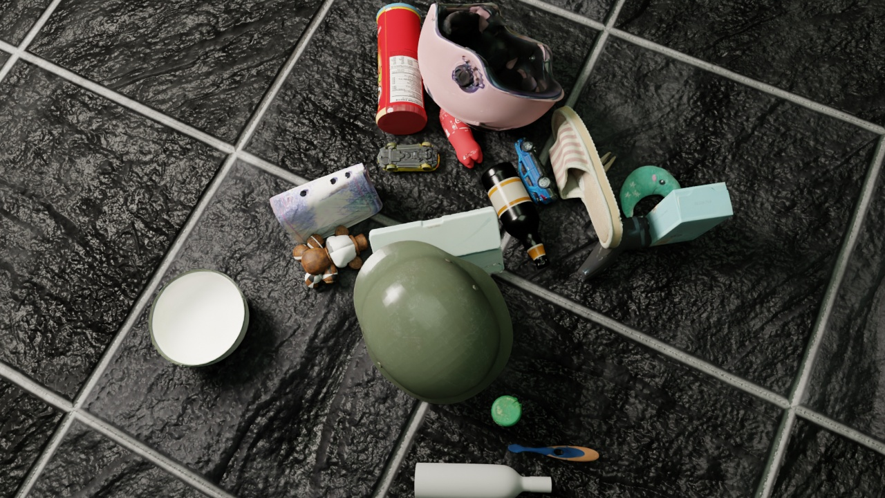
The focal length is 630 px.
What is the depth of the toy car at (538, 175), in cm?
105.6
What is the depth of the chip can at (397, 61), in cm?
111.0
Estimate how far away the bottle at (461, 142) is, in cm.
109.3
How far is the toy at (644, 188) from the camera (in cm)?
104.7
